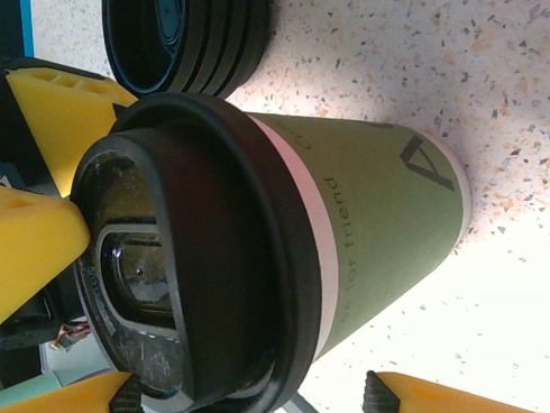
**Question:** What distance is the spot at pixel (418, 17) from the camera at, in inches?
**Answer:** 6.9 in

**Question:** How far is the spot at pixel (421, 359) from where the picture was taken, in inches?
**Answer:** 7.8 in

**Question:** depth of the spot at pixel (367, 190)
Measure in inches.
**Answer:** 4.5 in

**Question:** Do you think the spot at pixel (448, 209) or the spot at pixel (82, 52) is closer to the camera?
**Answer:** the spot at pixel (448, 209)

